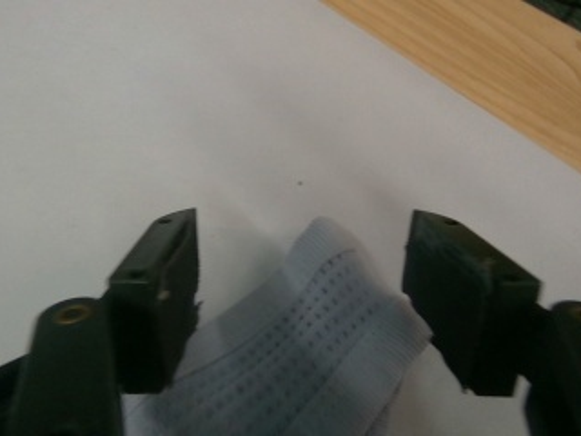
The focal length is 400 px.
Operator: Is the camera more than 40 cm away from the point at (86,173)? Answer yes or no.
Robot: no
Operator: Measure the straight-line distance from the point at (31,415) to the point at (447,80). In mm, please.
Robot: Just about 212 mm.
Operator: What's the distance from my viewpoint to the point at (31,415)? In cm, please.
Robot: Looks like 4.4 cm.
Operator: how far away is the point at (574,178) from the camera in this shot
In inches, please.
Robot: Around 6.2 in.
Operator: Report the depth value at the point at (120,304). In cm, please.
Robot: Maybe 6.6 cm.
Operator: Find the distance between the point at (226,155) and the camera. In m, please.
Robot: Roughly 0.156 m from the viewpoint.
